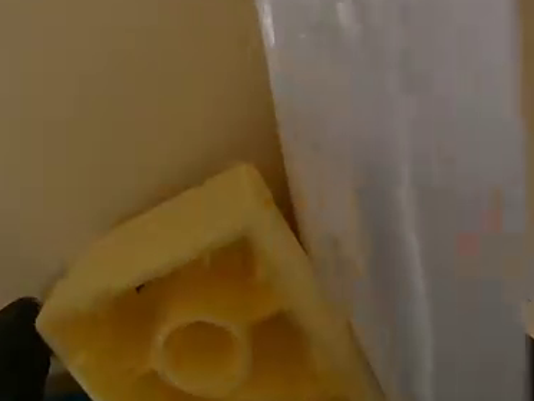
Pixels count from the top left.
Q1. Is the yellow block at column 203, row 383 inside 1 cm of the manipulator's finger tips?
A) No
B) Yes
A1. A

